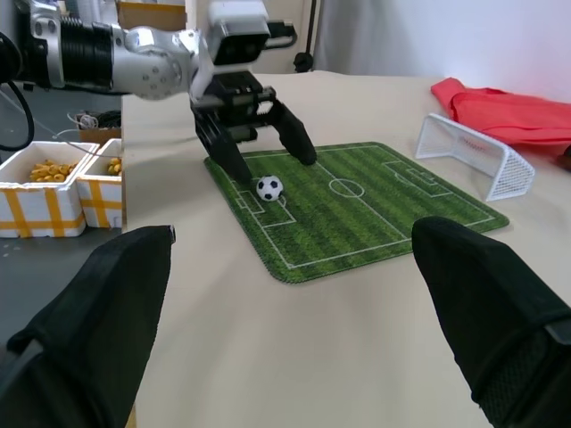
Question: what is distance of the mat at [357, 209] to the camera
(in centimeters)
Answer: 31.7 centimeters

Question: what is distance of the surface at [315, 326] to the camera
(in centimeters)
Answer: 20.4 centimeters

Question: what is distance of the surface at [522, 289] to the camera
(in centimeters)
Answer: 6.3 centimeters

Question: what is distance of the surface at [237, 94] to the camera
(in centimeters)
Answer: 31.5 centimeters

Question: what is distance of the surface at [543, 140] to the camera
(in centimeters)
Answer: 46.9 centimeters

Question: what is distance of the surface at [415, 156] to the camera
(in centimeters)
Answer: 44.2 centimeters

